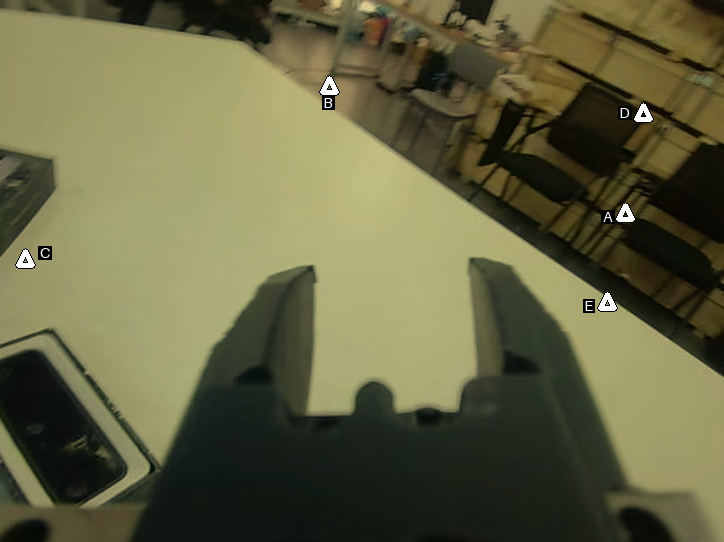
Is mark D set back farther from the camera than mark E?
Yep.
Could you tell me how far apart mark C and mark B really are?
Approximately 10.6ft.
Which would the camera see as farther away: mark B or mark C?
Mark B.
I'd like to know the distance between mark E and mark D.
Approximately 6.5ft.
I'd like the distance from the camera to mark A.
Approximately 6.6ft.
